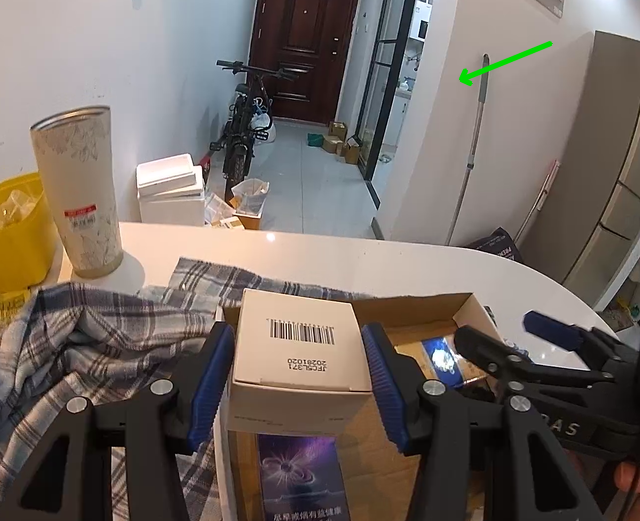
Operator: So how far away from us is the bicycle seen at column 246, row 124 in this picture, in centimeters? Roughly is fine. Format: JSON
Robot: {"answer_cm": 209}
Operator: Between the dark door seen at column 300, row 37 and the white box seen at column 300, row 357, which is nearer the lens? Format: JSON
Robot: {"answer": "white box"}
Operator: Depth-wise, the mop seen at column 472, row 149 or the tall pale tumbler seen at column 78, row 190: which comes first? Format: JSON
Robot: {"answer": "tall pale tumbler"}
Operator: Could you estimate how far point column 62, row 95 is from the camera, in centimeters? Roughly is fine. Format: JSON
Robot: {"answer_cm": 51}
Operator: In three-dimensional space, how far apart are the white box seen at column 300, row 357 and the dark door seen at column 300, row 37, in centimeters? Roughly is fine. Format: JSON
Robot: {"answer_cm": 405}
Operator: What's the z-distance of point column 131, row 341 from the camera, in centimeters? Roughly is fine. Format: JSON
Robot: {"answer_cm": 20}
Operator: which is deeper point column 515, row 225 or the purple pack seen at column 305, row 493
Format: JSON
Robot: {"answer": "point column 515, row 225"}
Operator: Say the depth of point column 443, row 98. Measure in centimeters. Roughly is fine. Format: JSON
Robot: {"answer_cm": 115}
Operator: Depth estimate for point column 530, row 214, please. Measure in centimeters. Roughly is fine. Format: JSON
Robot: {"answer_cm": 152}
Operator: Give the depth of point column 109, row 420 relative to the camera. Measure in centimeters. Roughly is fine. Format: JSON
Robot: {"answer_cm": 6}
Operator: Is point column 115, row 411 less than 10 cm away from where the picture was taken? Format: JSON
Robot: {"answer": true}
